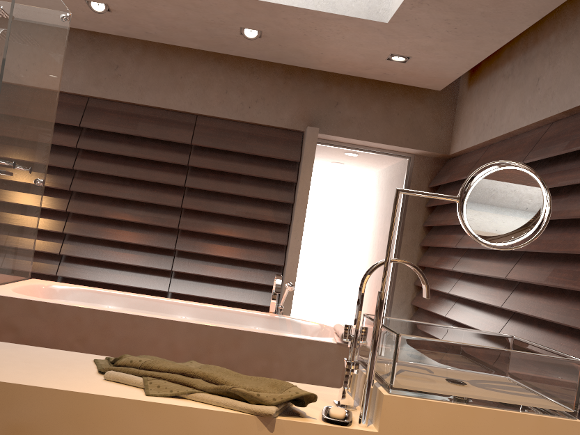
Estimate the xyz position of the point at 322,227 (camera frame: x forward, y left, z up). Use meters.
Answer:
(5.92, -0.31, -0.09)

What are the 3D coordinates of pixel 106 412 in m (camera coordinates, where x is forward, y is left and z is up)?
(1.20, 0.36, -0.39)

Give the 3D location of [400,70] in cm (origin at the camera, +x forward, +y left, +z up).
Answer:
(510, -90, 120)

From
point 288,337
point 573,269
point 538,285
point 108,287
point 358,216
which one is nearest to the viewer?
point 288,337

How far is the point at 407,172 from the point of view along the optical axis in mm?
5999

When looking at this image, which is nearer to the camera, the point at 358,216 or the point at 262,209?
the point at 262,209

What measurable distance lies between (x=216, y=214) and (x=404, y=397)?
4420mm

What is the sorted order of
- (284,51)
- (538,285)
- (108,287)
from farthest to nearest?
1. (108,287)
2. (284,51)
3. (538,285)

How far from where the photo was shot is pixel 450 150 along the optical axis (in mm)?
5751

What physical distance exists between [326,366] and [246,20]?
260 centimetres

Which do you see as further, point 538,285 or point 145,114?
point 145,114

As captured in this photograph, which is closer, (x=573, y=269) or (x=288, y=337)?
(x=288, y=337)

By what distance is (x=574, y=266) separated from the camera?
3.34 metres

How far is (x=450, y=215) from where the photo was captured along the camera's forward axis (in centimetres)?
536

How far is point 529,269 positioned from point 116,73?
3.81 metres

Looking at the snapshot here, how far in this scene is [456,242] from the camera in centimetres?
503

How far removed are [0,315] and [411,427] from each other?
2389 millimetres

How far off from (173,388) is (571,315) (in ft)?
8.50

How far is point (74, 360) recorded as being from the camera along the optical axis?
1448 millimetres

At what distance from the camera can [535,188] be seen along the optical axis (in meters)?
1.27

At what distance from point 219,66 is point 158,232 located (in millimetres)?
1589

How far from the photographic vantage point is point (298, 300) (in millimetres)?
5876

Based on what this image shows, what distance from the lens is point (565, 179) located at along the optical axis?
349 cm
